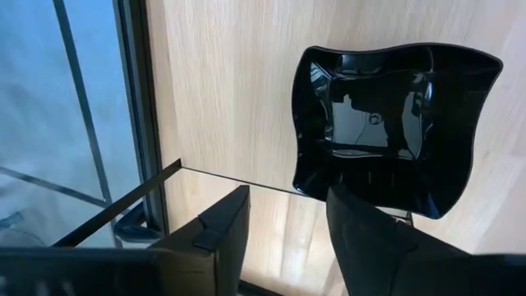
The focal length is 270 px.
Prompt: What's the offset between my fingertips and the wavy-edged plate at pixel <394, 123>, per axis of my own frame, in cm?
Response: 7.8 right, 1.1 up, 8.1 forward

